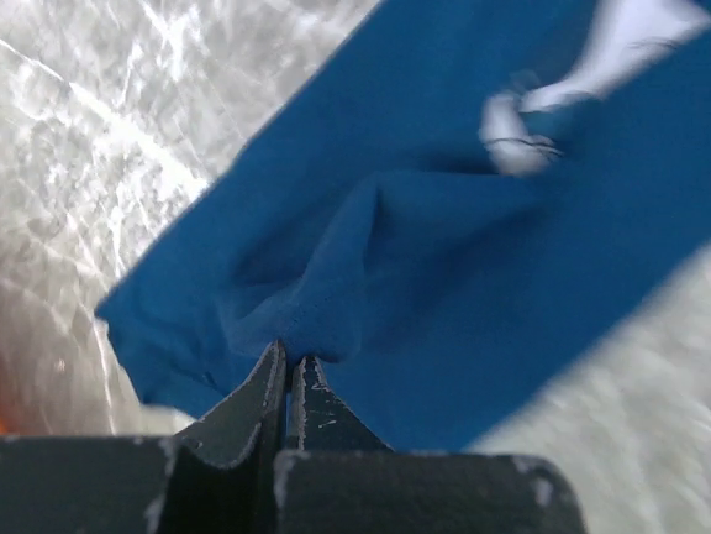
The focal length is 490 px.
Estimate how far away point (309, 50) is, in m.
0.271
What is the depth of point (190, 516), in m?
0.042
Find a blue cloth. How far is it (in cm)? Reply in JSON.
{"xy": [363, 237], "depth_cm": 22.9}
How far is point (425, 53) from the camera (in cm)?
25.8
